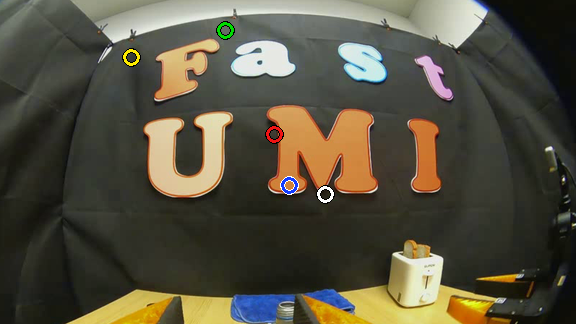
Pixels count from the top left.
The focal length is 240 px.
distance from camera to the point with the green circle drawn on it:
957 millimeters
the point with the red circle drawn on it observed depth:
779 millimeters
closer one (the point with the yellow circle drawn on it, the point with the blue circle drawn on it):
the point with the blue circle drawn on it
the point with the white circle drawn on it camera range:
754 millimeters
